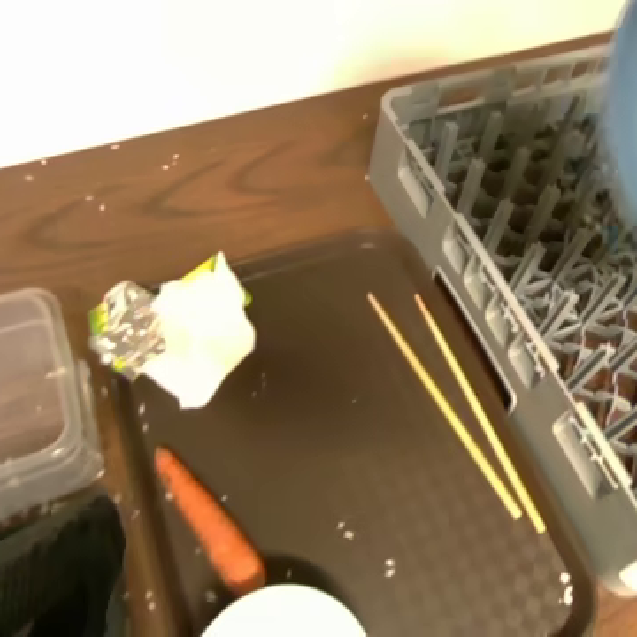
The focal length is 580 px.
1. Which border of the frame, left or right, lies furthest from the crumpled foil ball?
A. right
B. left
A
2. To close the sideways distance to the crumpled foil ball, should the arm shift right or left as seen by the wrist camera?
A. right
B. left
B
